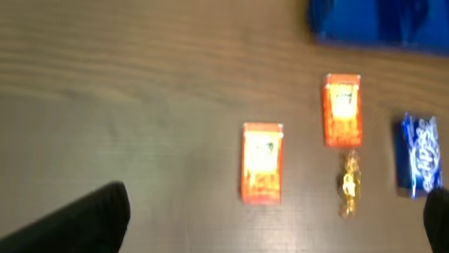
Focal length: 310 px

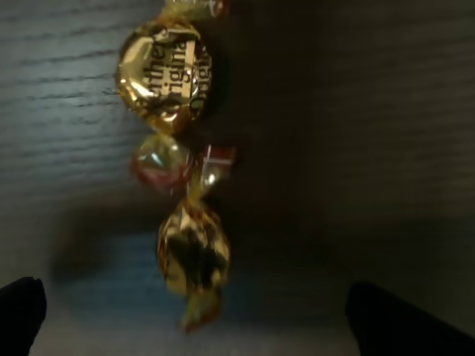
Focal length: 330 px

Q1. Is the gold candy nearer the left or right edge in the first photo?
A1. right

